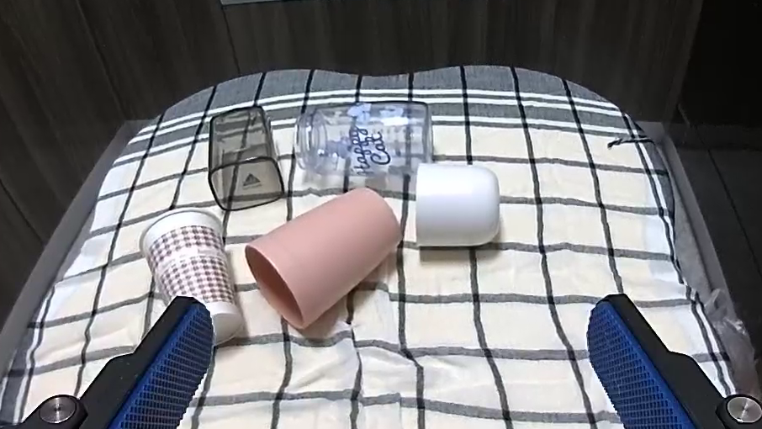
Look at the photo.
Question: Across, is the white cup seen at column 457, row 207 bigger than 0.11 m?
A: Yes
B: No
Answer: B

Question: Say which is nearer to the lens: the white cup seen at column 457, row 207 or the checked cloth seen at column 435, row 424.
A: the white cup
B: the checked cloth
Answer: B

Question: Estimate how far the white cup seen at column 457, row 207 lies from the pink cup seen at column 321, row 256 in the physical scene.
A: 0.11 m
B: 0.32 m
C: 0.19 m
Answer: A

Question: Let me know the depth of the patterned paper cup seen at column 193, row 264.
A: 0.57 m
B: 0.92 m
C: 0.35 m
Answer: C

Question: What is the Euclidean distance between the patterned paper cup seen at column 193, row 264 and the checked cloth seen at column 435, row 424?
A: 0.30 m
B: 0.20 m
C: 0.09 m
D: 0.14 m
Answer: B

